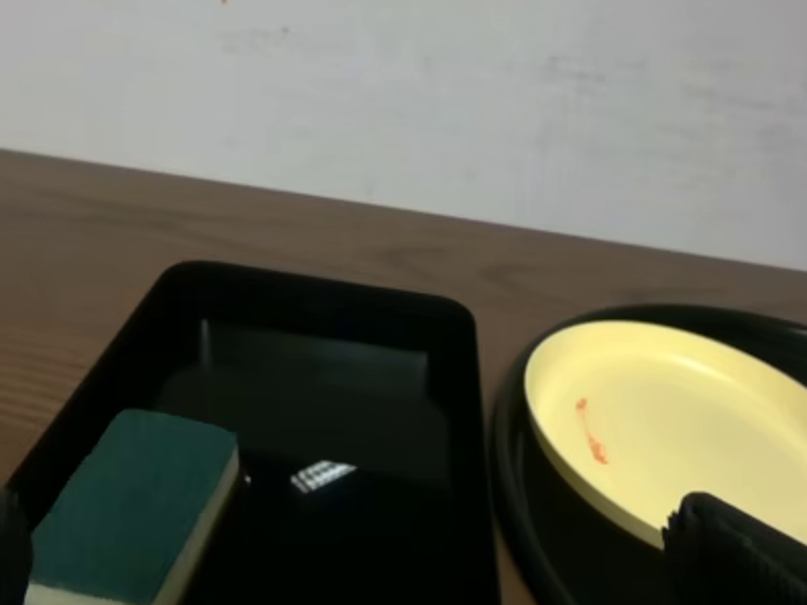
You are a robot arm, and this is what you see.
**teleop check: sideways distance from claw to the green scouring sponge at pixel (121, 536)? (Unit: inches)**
Lining my fingers up with the green scouring sponge at pixel (121, 536) takes a sideways move of 3.4 in left.

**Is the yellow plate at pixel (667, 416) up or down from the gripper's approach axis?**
To aim directly at the yellow plate at pixel (667, 416), the end effector must shift, in its own frame, down.

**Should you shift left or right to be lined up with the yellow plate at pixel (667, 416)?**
The yellow plate at pixel (667, 416) lies to the gripper's right.

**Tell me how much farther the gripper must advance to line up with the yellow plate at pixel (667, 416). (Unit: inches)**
The fingertips would draw level with the yellow plate at pixel (667, 416) after a forward move of 9.7 in.

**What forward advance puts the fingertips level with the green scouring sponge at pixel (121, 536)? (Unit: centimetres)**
To be level with the green scouring sponge at pixel (121, 536), the gripper must still advance 11.4 cm.

